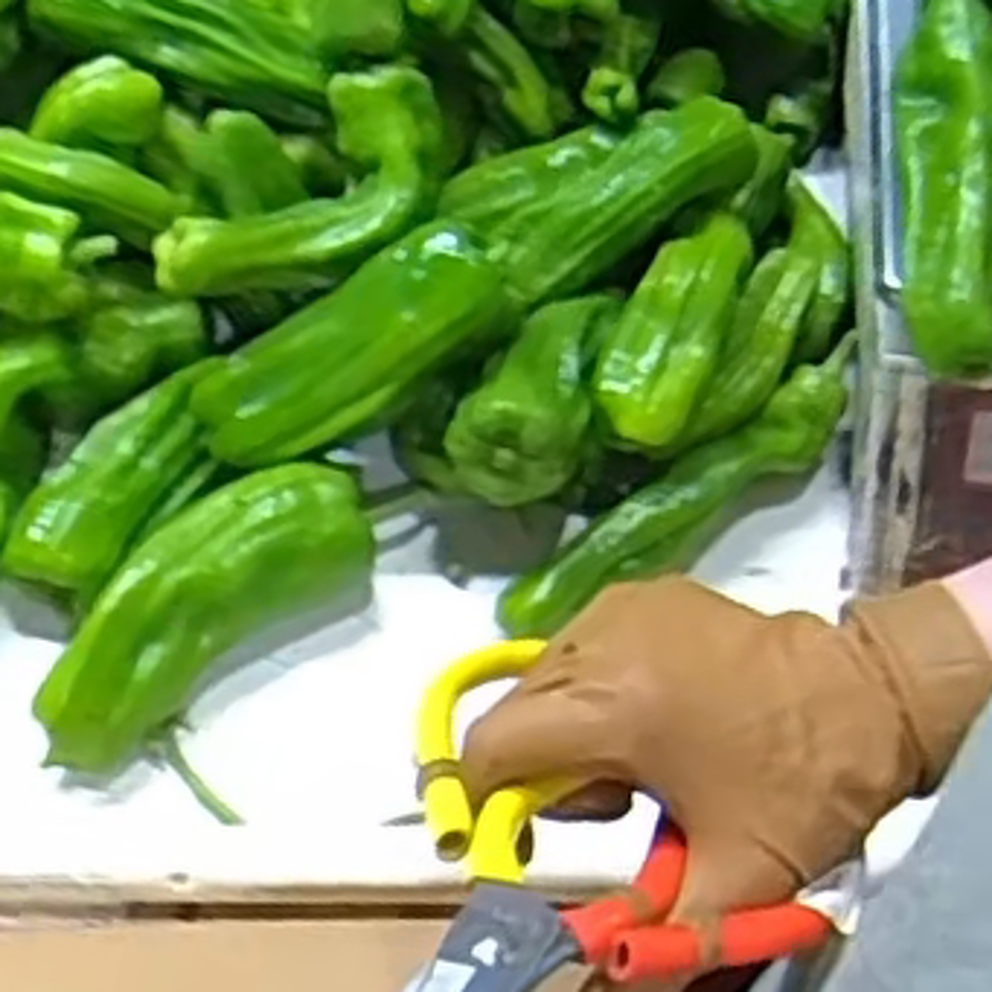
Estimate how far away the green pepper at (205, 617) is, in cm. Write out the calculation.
Edges: (38, 723), (360, 486)
True size ≈ 14.7 cm
Apparent size = √((360 − 38)² + (723 − 486)²) = 400 px
Focal length ≈ 1640 px
Distance from the camera = focal length × true size ÷ apparent size = 1640 × 14.7 ÷ 400 = 60.3 cm
